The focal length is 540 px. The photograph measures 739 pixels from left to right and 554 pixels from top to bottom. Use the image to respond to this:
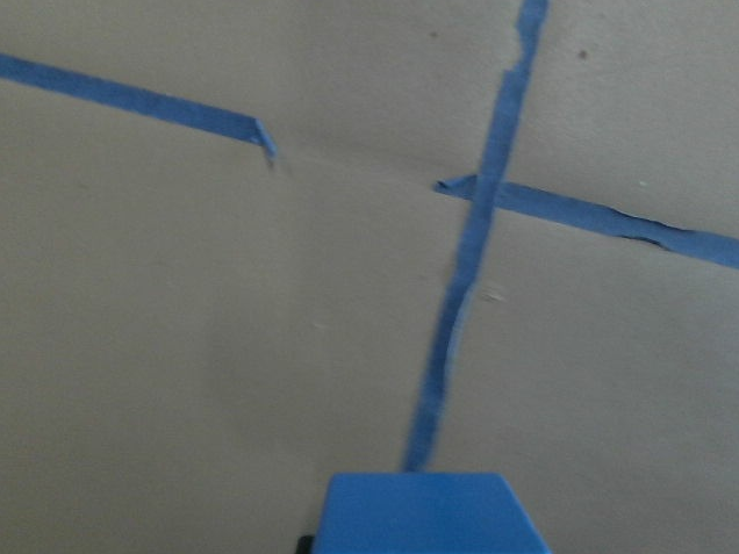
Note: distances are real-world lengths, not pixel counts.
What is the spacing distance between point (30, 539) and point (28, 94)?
0.188m

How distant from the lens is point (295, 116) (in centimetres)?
21.4

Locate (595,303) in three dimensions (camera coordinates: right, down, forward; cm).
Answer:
(9.0, 1.1, 21.4)

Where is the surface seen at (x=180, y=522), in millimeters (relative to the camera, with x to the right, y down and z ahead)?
(-78, 101, 222)

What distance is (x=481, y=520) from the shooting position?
12.7 centimetres

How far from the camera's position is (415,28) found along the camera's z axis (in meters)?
0.213

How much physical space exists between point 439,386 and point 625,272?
8.7cm

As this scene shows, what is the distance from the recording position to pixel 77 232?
0.730 ft

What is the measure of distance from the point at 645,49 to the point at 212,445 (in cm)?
23.7

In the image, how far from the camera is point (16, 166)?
0.225 m

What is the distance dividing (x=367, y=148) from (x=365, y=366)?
8.7 centimetres

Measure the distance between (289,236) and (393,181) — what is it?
0.153 feet

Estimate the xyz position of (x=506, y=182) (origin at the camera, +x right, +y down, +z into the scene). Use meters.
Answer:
(0.055, -0.038, 0.214)

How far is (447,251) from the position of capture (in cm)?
21.3

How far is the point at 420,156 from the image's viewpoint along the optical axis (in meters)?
0.213

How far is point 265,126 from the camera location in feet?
0.704

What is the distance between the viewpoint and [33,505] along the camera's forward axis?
0.225 m

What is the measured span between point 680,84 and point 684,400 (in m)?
0.126
